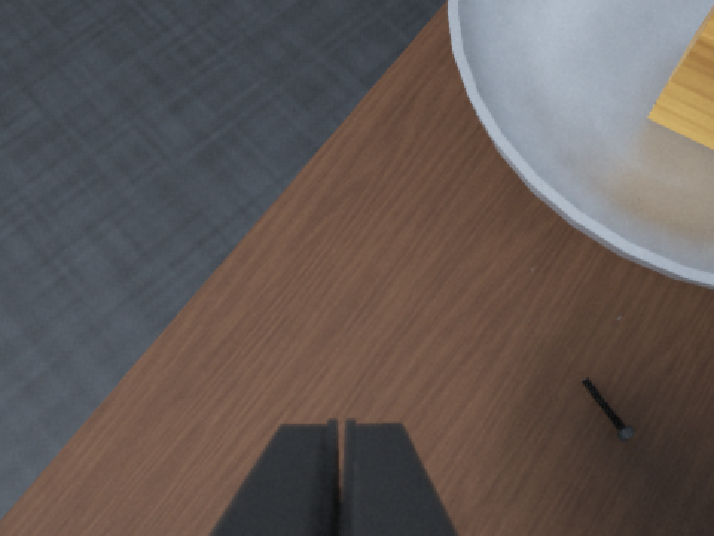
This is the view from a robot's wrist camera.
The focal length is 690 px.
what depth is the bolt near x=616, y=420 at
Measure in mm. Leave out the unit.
195
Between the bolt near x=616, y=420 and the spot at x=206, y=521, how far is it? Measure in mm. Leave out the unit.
118
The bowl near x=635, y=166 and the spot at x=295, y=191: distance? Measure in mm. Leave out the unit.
111
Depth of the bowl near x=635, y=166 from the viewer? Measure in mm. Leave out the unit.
224
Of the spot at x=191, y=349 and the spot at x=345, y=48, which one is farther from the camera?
spot at x=345, y=48
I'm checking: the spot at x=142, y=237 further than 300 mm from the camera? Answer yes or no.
no
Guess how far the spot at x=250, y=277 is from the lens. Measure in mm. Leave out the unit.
217
